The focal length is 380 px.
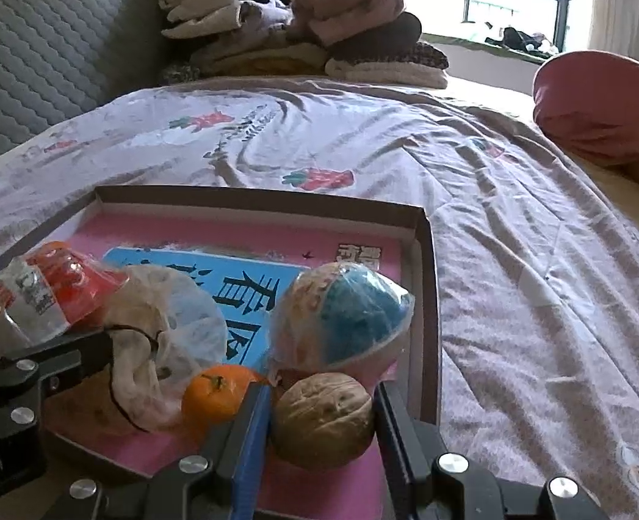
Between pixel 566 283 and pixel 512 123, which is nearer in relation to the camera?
pixel 566 283

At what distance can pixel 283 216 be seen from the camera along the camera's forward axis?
0.957 feet

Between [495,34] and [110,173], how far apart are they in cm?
299.3

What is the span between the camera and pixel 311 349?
14.0cm

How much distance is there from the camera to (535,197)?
369 millimetres

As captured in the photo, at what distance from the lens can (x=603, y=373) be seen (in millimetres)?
163

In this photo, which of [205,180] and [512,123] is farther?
[512,123]

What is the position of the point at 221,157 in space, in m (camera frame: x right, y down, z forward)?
(-0.115, -0.123, 0.423)

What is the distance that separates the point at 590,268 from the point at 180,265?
1.070 ft

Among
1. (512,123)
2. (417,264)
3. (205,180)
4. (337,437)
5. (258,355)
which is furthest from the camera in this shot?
(512,123)

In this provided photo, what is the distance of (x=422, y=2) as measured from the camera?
2609mm

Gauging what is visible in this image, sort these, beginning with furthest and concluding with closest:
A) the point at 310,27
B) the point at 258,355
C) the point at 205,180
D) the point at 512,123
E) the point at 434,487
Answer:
the point at 310,27
the point at 512,123
the point at 205,180
the point at 258,355
the point at 434,487

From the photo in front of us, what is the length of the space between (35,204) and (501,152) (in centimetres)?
61.0

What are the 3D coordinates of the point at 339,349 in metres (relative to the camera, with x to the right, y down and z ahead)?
(0.007, 0.032, 0.133)

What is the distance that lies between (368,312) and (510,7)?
12.100ft

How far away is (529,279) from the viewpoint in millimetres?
235

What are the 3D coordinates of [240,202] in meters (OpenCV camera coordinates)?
(-0.064, -0.047, 0.297)

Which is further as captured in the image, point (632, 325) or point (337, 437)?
point (632, 325)

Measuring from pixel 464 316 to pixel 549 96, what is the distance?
2.237ft

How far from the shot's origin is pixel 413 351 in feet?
0.570

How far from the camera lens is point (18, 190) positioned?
0.387 m

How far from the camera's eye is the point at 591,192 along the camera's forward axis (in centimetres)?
34.7

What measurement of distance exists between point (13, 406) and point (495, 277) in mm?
276
